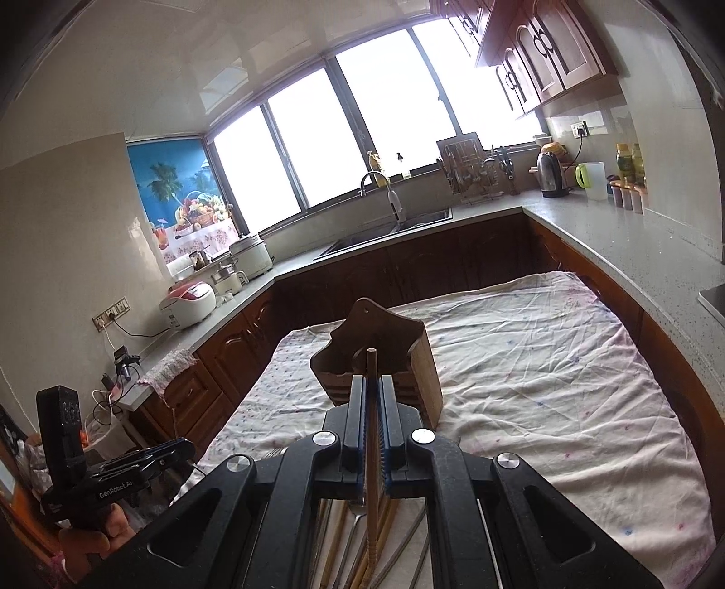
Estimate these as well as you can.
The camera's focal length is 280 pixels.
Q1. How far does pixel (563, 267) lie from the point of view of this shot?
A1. The distance from the camera to pixel (563, 267) is 75.0 centimetres.

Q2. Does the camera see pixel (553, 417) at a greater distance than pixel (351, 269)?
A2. no

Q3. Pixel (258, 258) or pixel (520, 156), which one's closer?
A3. Between pixel (520, 156) and pixel (258, 258), the one closer to the camera is pixel (520, 156).

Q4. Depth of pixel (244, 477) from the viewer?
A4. The depth of pixel (244, 477) is 5.8 centimetres.

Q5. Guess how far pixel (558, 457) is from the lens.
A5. Pixel (558, 457) sits 23.1 centimetres from the camera.

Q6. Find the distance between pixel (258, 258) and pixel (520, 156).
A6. Pixel (258, 258) and pixel (520, 156) are 189.2 centimetres apart.

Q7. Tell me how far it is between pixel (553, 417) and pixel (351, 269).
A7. Pixel (553, 417) and pixel (351, 269) sit about 128.6 centimetres from each other.

